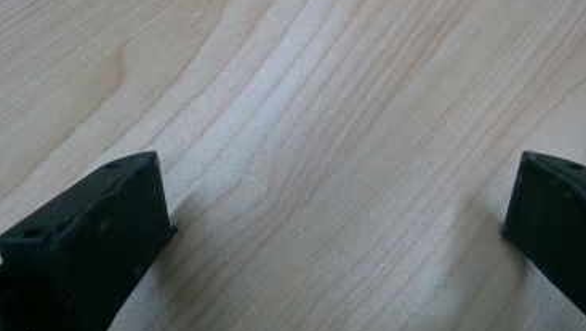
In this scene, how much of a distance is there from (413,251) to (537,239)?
29 millimetres

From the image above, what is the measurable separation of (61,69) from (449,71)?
0.425 feet

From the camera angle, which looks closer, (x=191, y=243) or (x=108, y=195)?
(x=108, y=195)

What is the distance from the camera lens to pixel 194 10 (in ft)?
0.428

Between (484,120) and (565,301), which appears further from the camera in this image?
(484,120)

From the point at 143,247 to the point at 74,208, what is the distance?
19 mm

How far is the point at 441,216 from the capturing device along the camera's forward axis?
0.310ft

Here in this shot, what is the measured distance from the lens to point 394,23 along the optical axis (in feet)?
0.405

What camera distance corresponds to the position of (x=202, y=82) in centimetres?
11.7

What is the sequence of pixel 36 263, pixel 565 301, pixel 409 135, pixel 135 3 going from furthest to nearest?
pixel 135 3
pixel 409 135
pixel 565 301
pixel 36 263

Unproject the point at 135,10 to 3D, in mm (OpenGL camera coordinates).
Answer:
(-58, 57, -131)

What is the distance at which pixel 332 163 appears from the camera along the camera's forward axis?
10.2 cm

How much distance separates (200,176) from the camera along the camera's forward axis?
0.337 ft

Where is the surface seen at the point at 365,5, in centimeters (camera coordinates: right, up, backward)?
(2.7, 5.9, -12.8)

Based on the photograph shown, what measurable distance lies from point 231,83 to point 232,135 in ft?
0.063

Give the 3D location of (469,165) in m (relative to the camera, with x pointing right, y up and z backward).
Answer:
(0.052, 0.000, -0.100)

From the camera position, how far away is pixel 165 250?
94mm

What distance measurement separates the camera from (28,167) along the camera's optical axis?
10.4 cm

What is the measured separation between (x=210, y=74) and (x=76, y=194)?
0.065 metres

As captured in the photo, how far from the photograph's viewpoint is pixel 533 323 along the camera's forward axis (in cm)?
7.9

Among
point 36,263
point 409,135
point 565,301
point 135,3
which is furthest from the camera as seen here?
point 135,3

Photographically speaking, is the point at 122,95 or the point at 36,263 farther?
the point at 122,95

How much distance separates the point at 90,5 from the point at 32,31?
2.1 centimetres
